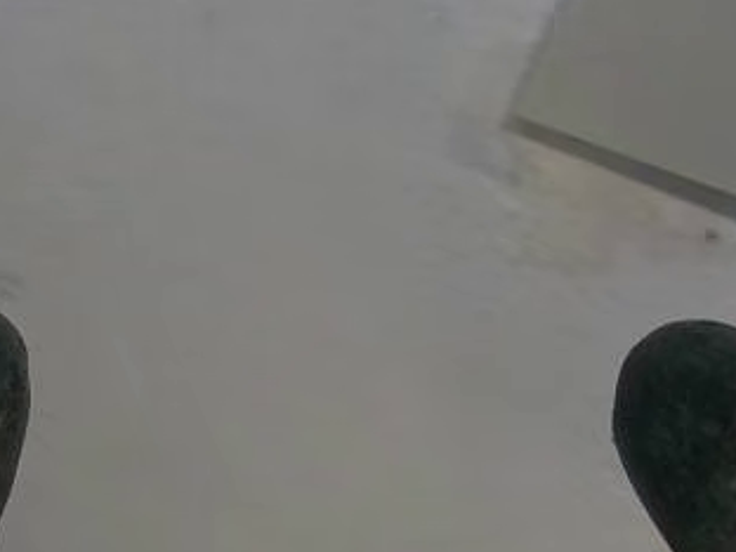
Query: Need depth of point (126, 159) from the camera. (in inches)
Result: Estimated at 16.8 inches.
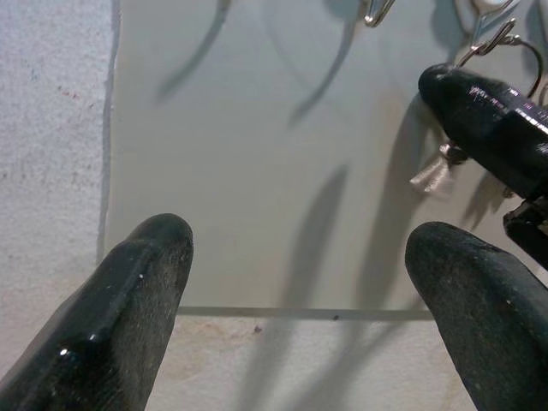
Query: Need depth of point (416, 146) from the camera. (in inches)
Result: Estimated at 7.5 inches.
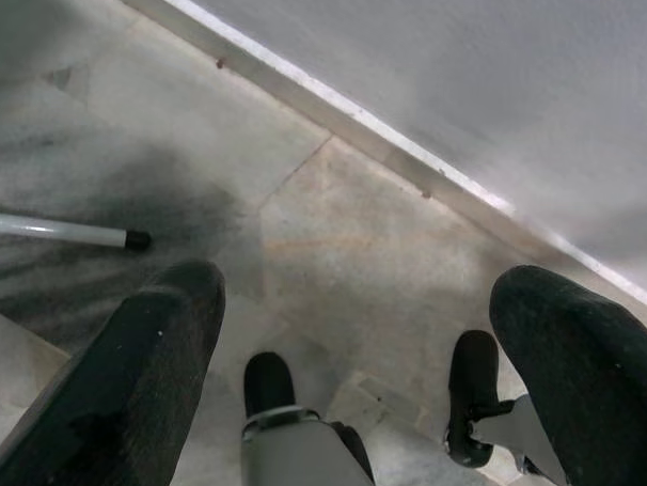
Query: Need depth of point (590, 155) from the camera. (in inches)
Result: Estimated at 16.8 inches.
